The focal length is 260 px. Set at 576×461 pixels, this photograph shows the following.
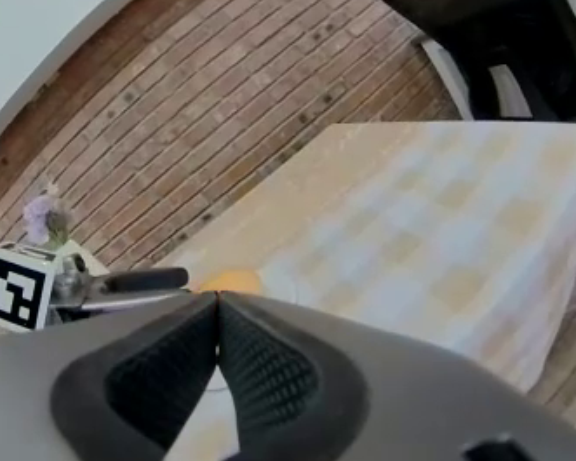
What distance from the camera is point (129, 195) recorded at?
2.494 feet

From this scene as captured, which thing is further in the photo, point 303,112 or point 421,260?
point 303,112

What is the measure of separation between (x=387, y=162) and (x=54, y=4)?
94.1cm

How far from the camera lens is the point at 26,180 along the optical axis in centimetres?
63.5

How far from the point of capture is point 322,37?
2.410ft

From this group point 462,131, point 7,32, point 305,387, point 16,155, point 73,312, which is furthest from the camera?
point 16,155

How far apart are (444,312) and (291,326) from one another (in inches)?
5.82

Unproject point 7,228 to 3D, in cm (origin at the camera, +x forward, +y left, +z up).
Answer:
(67.4, 106.3, -6.6)

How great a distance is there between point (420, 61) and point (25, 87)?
4.510 feet

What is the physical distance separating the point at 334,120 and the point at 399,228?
0.676 metres

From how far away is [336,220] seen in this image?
35.5cm

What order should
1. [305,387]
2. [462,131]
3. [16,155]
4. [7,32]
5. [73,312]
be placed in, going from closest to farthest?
[305,387]
[73,312]
[462,131]
[7,32]
[16,155]

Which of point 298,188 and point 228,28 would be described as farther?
point 228,28

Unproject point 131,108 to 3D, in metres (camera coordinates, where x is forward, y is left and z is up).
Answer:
(0.658, 0.483, 0.371)

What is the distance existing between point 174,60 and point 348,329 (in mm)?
856

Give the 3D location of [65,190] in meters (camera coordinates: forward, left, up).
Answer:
(0.692, 0.757, 0.102)

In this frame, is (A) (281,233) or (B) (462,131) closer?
(B) (462,131)

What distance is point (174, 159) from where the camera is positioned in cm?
75.6

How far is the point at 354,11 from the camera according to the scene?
72.8 centimetres

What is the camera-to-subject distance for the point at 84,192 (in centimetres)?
71.4

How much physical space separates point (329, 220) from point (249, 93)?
0.582 meters

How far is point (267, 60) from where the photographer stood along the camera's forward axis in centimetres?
71.7

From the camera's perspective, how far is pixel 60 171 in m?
0.663
